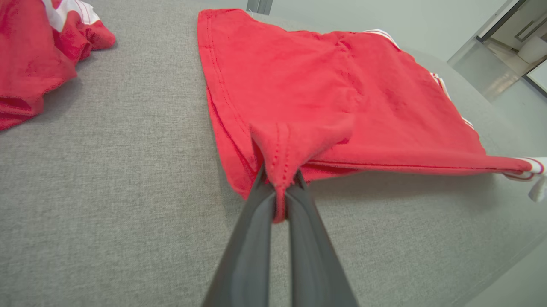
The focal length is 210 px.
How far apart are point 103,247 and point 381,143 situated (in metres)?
0.261

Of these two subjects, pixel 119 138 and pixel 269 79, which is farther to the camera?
pixel 269 79

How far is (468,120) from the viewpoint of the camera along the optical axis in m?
0.368

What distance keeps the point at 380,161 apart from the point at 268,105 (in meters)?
0.123

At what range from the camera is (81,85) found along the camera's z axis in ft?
0.560

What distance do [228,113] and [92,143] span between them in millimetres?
106

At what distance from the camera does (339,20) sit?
72.0cm

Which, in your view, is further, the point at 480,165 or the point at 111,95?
the point at 480,165

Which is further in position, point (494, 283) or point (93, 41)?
point (494, 283)

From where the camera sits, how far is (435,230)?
212 millimetres

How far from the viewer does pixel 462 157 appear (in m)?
0.236

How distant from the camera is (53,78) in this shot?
14.1 cm

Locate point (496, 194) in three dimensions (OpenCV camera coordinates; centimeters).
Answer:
(31.3, 6.7, 27.6)

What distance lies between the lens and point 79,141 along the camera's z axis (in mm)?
147

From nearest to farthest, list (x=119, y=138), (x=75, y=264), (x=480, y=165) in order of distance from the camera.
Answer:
(x=75, y=264) < (x=119, y=138) < (x=480, y=165)

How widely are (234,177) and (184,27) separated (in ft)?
0.717

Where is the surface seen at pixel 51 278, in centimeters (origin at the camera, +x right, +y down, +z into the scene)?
(-12.6, 7.5, 10.8)

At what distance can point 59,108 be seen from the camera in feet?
0.509

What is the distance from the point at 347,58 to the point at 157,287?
34.5 cm

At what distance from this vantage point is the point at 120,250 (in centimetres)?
12.5

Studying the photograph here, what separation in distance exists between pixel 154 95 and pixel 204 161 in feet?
0.265

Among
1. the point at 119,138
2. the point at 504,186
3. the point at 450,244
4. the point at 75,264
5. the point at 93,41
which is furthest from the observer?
the point at 504,186

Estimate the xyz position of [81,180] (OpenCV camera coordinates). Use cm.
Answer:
(-12.9, 2.3, 13.6)
